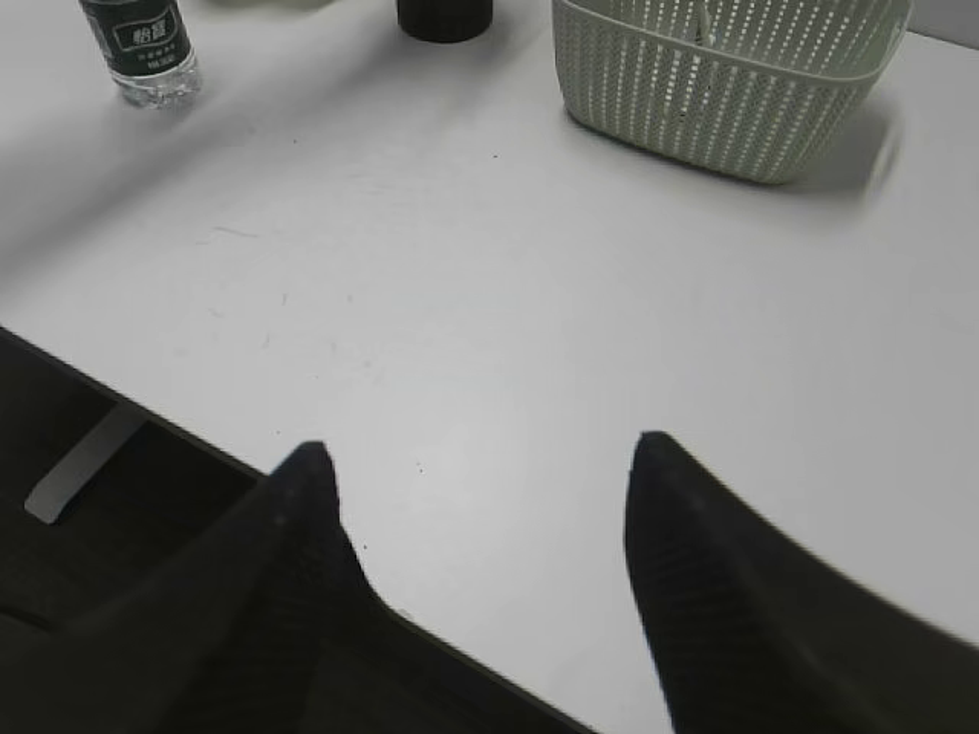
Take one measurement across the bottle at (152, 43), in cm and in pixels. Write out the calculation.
Physical span ≈ 5.6 cm
Edge pixels: (108, 63), (185, 30)
Apparent span = √((185 − 108)² + (63 − 30)²) = 84 px
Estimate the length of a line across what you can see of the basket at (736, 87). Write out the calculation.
Physical span ≈ 18.5 cm
Edge pixels: (563, 91), (866, 91)
Apparent span = 866 − 563 = 303 px
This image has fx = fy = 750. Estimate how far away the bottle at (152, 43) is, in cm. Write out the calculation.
Depth = focal length × physical span / apparent span = 750 × 5.6 / 84 = 50.0 cm
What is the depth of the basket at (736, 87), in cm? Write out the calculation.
Depth = focal length × physical span / apparent span = 750 × 18.5 / 303 = 45.8 cm
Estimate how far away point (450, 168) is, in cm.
50.2
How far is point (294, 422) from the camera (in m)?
0.385
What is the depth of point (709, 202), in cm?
48.2
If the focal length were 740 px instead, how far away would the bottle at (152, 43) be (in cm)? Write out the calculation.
Depth = focal length × physical span / apparent span = 740 × 5.6 / 84 = 49.3 cm
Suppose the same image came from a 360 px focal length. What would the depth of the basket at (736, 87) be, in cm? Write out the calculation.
Depth = focal length × physical span / apparent span = 360 × 18.5 / 303 = 22.0 cm
